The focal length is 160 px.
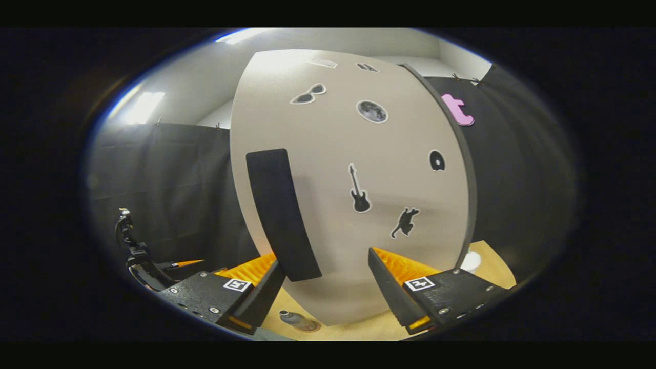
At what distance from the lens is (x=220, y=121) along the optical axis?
90.2 cm

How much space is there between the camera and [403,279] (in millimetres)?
82

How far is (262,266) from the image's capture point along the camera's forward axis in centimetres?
10.9
